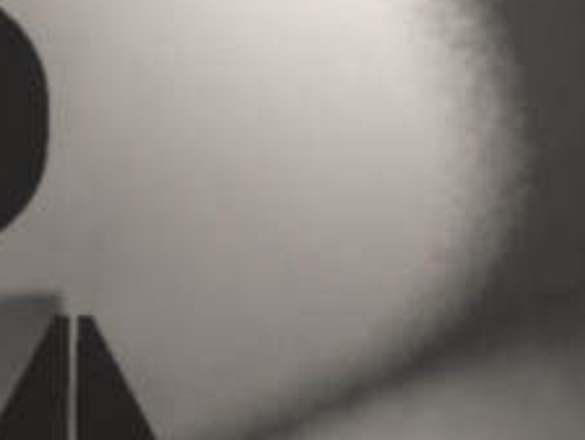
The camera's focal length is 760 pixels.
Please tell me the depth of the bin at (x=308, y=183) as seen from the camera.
approx. 14.2 centimetres
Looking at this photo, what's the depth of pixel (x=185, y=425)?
approx. 15.9 centimetres
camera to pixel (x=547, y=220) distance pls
approx. 15.9 centimetres
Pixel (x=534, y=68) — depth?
approx. 14.4 centimetres
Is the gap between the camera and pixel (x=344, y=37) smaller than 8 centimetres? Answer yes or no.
no
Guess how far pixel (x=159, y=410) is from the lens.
approx. 15.5 centimetres
